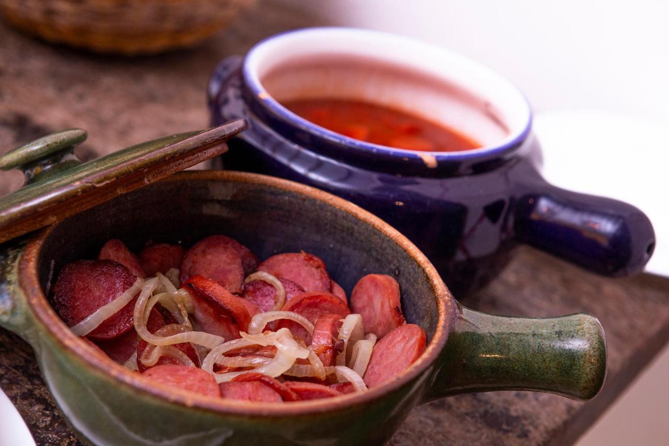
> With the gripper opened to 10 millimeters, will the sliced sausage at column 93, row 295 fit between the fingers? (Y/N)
N
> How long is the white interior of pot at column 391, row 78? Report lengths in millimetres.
155 millimeters
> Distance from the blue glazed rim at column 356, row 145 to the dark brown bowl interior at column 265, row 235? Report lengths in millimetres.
59 millimeters
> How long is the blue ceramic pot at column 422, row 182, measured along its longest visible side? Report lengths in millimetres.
226 millimeters
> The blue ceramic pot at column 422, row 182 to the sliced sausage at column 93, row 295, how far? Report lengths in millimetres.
157 millimeters
